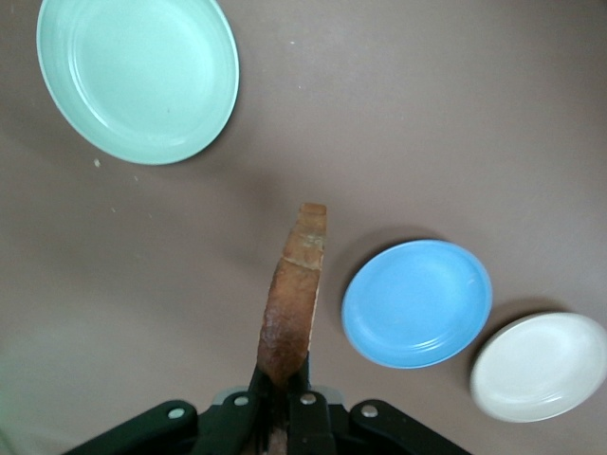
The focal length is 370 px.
Q: Ignore everything else; how wide is the blue plate at pixel (418, 300) (millimeters)? Just the number.
A: 202
Q: Estimate the distance that separates the mint-green plate at pixel (139, 73) and the blue plate at pixel (418, 300). Use millimeters. Just the number.
A: 443
Q: Along the viewing direction, how far away is the blue plate at pixel (418, 300) (millimeters)? Just the number.
A: 509
